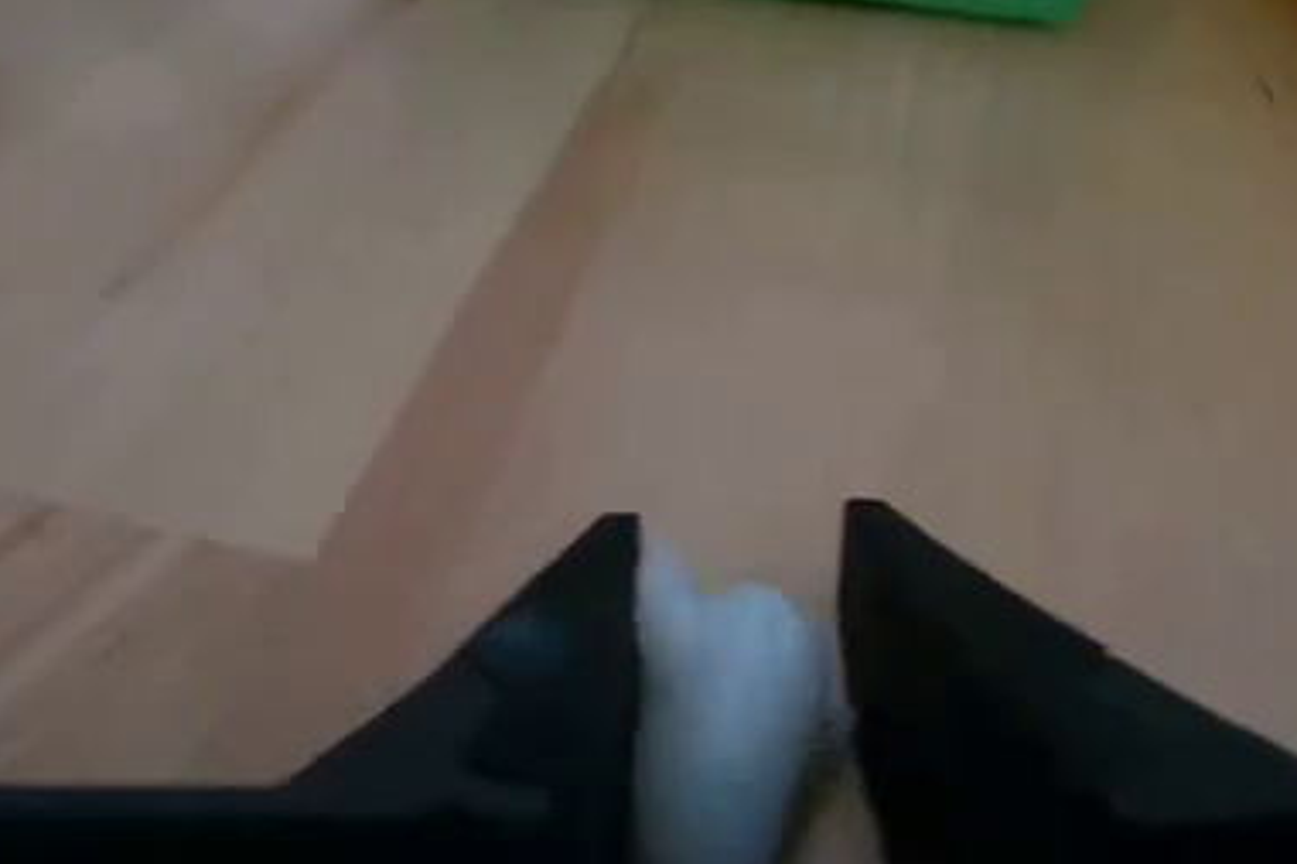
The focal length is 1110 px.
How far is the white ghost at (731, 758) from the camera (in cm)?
8.7
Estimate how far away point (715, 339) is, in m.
0.136
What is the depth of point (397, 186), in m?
0.162
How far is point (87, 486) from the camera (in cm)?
12.2
